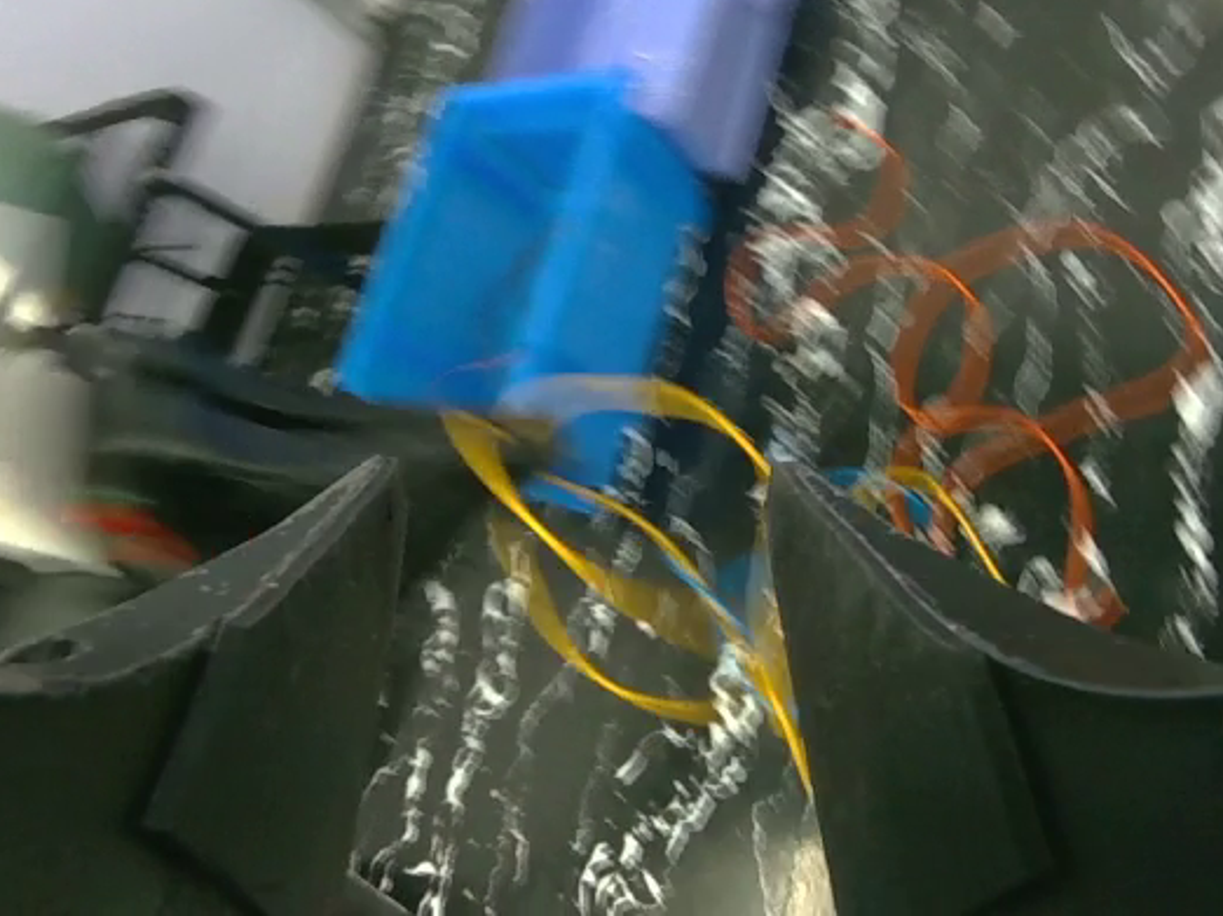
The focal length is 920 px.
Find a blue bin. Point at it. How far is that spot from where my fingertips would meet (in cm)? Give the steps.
Where the fingertips would meet: pixel (584, 483), depth ≈ 14.9 cm
Blue bin: pixel (598, 212), depth ≈ 50.5 cm
Forward = object depth - fingertip depth = 50.5 - 14.9 = 35.6 cm
Right of the fingertips ≈ 0.4 cm
Down from the fingertips ≈ -10.3 cm
Distance = √(forward² + right² + down²) = √(35.6² + 0.4² + (-10.3)²) = 37.1 cm
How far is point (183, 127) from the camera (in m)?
0.526
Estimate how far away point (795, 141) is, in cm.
56.2
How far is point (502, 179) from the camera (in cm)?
63.5
